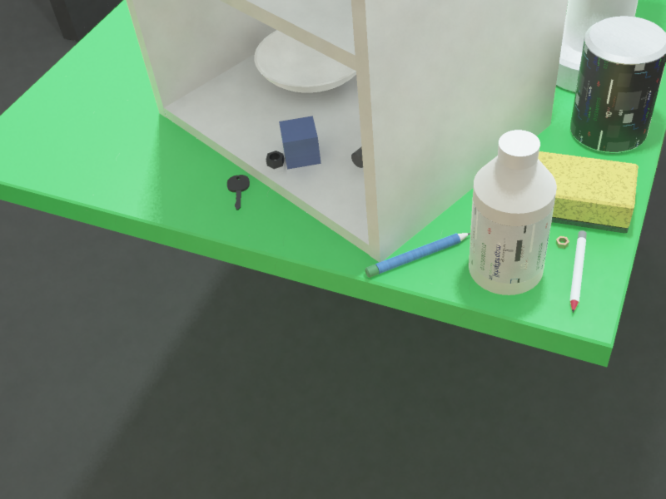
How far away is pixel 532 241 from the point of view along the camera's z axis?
0.643 metres

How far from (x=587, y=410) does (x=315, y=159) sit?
73.7 centimetres

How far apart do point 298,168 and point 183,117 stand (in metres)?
0.156

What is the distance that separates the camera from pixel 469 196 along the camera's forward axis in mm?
772

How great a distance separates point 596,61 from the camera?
733 millimetres

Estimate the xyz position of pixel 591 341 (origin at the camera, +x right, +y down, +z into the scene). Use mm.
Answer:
(205, 73, 651)

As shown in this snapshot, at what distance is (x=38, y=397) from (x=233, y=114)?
2.536 ft

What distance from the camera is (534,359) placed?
1.369 meters

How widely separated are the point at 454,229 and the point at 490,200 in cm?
12.2

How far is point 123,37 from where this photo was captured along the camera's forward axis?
101.2 cm

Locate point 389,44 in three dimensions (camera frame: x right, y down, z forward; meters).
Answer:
(0.040, -0.144, 0.577)

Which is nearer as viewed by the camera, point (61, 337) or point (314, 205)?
point (314, 205)

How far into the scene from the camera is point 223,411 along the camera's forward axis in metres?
1.350

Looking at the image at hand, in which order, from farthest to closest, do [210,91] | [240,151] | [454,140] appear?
[210,91] > [240,151] > [454,140]

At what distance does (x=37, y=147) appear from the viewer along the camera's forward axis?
0.877 metres

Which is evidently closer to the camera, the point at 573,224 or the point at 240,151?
the point at 573,224

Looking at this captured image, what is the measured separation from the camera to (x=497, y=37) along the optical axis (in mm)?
676
